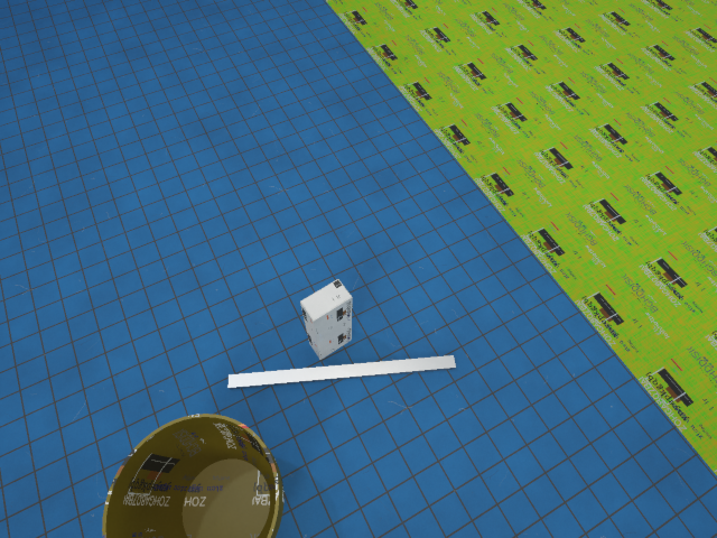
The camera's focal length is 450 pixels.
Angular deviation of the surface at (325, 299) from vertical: 90 deg
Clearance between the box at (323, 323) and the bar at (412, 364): 0.8 cm
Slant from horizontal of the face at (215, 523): 0 deg
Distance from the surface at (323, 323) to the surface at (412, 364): 10.1 cm
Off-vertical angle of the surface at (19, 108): 90 deg
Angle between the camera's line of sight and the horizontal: 61 deg
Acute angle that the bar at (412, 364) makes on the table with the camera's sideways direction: 5 deg
